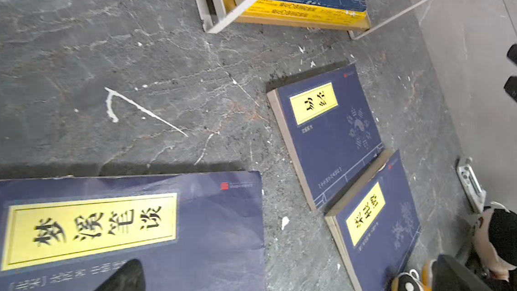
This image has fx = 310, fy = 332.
Cutting the print down the middle and keeping only the right piece, would you still have most of the navy book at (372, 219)?
a: no
b: yes
b
If each half of the frame held a separate inventory, which half's inventory, right or left, would contain the navy book?
a: right
b: left
a
